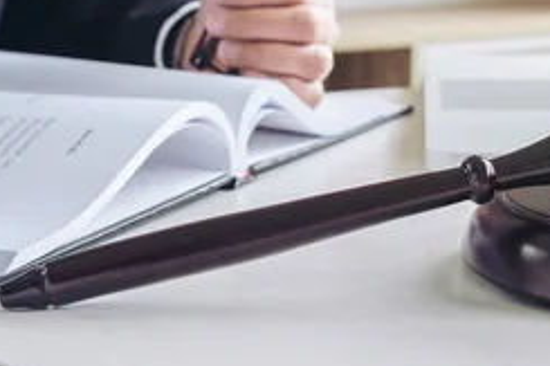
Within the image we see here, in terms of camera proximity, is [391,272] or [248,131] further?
[248,131]

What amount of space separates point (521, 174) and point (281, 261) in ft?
0.42

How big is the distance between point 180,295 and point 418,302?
0.36 ft

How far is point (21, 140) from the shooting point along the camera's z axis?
0.82 metres

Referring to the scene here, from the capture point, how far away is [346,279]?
683 mm

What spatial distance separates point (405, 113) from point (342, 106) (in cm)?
5

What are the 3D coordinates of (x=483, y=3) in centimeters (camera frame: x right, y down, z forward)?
(35, -30, 237)

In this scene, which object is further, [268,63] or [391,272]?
[268,63]

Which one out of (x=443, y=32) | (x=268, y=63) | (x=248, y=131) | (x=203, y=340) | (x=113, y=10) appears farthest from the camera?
(x=443, y=32)

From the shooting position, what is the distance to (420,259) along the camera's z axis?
2.35 ft

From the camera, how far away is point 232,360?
1.88ft

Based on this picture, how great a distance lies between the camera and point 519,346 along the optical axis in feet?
1.93

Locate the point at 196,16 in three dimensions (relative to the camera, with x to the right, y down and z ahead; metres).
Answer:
(-0.07, -0.15, 1.25)

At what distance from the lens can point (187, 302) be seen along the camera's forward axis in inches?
25.5

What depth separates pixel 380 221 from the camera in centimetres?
65

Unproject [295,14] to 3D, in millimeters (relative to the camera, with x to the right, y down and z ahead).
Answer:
(15, -129, 1080)

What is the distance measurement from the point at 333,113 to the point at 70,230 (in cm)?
39

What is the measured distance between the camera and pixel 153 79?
3.14 ft

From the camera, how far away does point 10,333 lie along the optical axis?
611 millimetres

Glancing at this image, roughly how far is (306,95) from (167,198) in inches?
12.7

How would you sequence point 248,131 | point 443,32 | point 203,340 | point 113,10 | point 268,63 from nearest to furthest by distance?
point 203,340, point 248,131, point 268,63, point 113,10, point 443,32

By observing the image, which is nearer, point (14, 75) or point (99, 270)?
point (99, 270)

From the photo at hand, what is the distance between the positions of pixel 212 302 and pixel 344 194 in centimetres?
8
